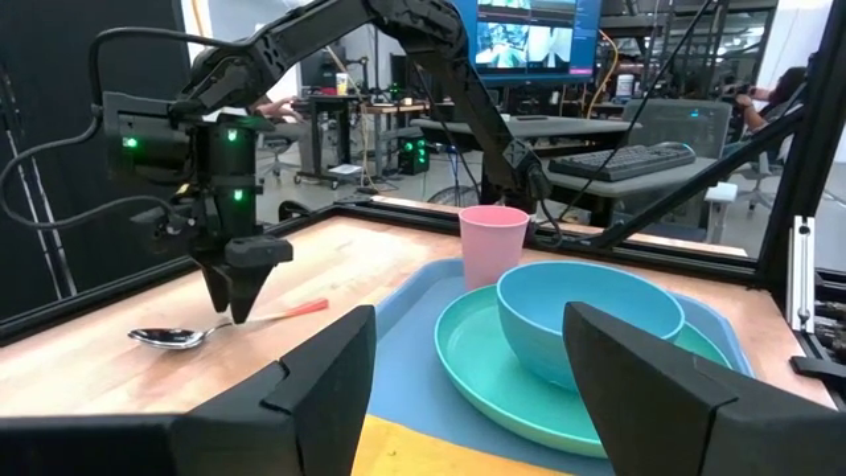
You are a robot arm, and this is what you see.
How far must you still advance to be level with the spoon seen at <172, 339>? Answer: Still 26.8 centimeters.
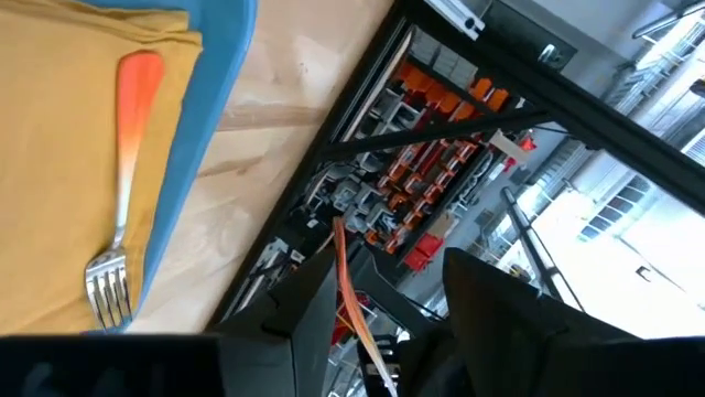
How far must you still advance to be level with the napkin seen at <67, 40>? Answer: Still 5.4 centimeters.
